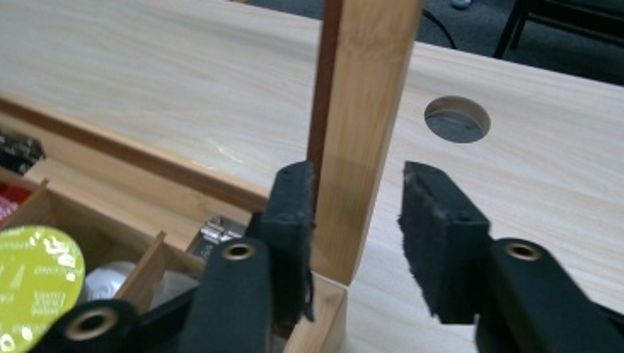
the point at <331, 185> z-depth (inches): 4.5
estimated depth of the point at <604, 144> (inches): 10.3
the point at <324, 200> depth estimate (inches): 4.8
